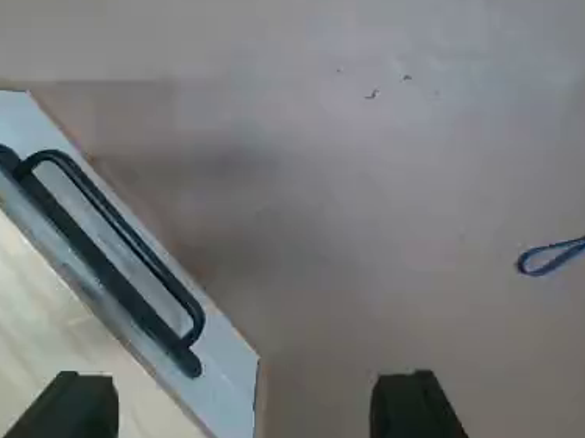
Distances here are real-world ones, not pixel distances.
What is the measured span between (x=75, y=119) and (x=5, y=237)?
0.222 m

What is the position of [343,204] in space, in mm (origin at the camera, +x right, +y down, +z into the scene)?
(48, -13, 562)

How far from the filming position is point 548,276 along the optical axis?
57.6cm

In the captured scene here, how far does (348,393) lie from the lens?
59.4cm

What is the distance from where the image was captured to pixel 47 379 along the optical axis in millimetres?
366

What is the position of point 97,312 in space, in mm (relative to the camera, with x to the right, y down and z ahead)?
(-118, 56, 364)

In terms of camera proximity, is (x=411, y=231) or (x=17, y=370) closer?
(x=17, y=370)

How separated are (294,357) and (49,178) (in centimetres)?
29.0

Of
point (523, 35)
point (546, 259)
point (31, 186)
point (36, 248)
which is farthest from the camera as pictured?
point (546, 259)

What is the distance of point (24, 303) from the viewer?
0.358m

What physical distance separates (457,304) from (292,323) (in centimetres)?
15.9

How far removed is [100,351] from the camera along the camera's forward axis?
363 millimetres

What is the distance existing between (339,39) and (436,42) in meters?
0.087

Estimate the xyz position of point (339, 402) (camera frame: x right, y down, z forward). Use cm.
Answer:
(4.6, 17.9, 59.6)

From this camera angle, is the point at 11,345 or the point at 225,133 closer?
the point at 11,345

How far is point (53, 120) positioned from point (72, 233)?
18.0 cm

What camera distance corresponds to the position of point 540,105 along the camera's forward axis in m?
0.547

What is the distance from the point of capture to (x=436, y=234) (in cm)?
56.8

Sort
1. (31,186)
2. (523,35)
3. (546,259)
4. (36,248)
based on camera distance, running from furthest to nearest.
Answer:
1. (546,259)
2. (523,35)
3. (31,186)
4. (36,248)

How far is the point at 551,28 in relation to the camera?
535mm

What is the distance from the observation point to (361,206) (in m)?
0.562

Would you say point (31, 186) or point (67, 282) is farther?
point (31, 186)

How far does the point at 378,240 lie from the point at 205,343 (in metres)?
0.190
